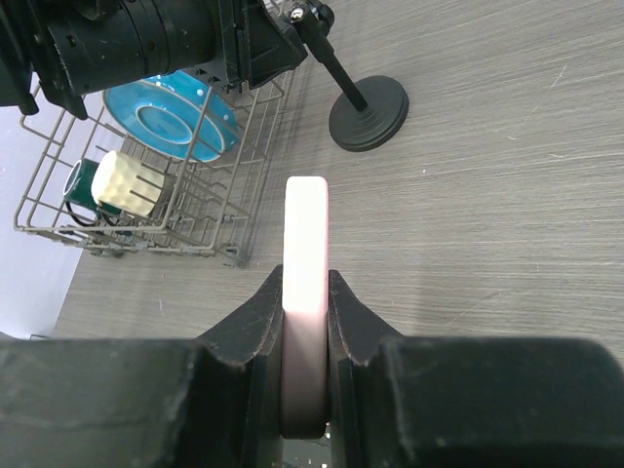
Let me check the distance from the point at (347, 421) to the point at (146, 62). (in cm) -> approximately 26.8 cm
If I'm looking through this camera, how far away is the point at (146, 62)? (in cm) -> approximately 25.3 cm
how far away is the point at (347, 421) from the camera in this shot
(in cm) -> approximately 5.9 cm
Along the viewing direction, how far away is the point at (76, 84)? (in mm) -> approximately 233 mm
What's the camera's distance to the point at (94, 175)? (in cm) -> approximately 64.9 cm
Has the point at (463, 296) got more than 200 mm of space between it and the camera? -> yes
